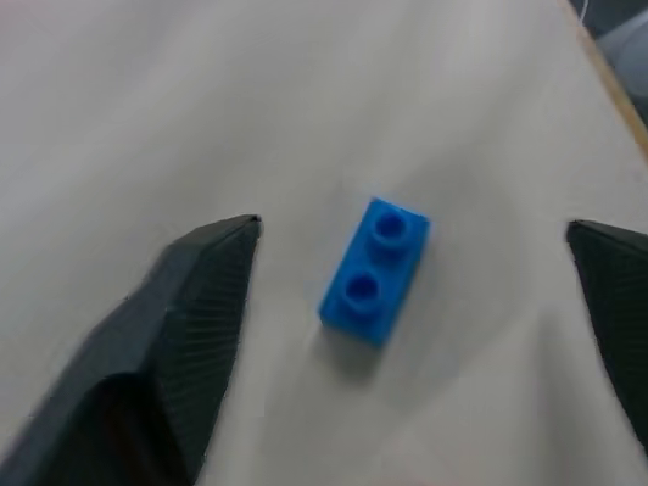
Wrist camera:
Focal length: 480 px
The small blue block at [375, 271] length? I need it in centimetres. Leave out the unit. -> 3.3
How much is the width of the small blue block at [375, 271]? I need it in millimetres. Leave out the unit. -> 17
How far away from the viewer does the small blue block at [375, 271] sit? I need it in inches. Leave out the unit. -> 4.5
